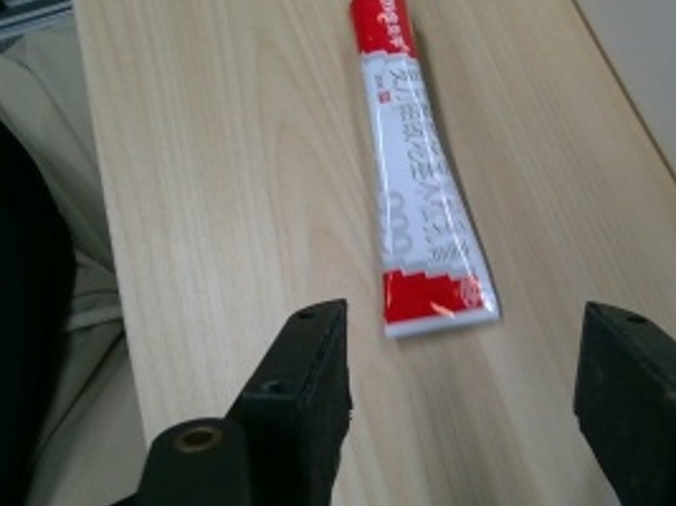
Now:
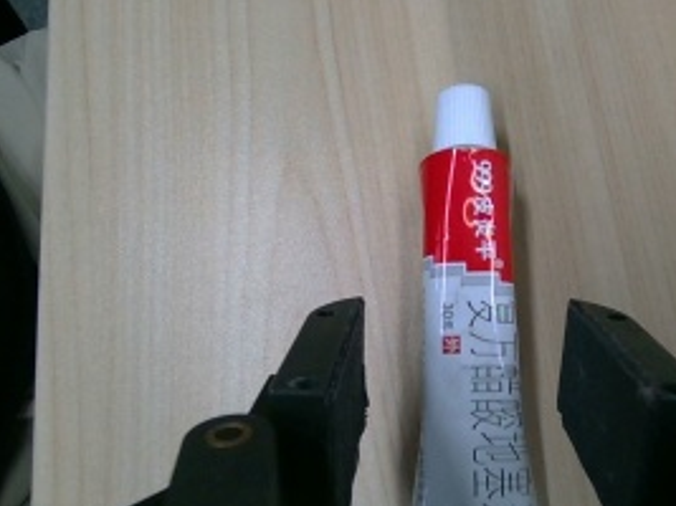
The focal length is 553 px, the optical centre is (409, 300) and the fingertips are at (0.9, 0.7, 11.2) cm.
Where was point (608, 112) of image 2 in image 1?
out of view
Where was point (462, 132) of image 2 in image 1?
out of view
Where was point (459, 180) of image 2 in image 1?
[372, 4]
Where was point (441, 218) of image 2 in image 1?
[366, 28]
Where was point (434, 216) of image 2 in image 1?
[360, 27]
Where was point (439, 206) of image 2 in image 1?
[363, 22]
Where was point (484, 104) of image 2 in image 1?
out of view
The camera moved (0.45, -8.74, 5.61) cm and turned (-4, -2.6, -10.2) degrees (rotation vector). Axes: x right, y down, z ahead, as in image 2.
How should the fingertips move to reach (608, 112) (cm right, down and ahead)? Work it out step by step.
Same point in image 1: out of view, so can't triangulate
Depth ≈ 14.6 cm
Right of the camera = (x - centre x) * depth / focal length = (608 - 409) * 14.6 / 553 = 5.3 cm
Down from the camera = (y - centre y) * depth / focal length = (112 - 300) * 14.6 / 553 = -5.0 cm
Offset = (right, down, depth) - fingertips = (5.3, -5.0, 14.6) - (0.9, 0.7, 11.2) = (4.4, -5.7, 3.4) cm
If I closed now, would that point be between the fingertips? no
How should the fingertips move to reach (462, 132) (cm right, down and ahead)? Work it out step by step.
Same point in image 1: out of view, so can't triangulate
Depth ≈ 12.3 cm
Right of the camera = (x - centre x) * depth / focal length = (462 - 409) * 12.3 / 553 = 1.2 cm
Down from the camera = (y - centre y) * depth / focal length = (132 - 300) * 12.3 / 553 = -3.7 cm
Offset = (right, down, depth) - fingertips = (1.2, -3.7, 12.3) - (0.9, 0.7, 11.2) = (0.3, -4.4, 1.1) cm
If I closed now, would that point be between the fingertips? no
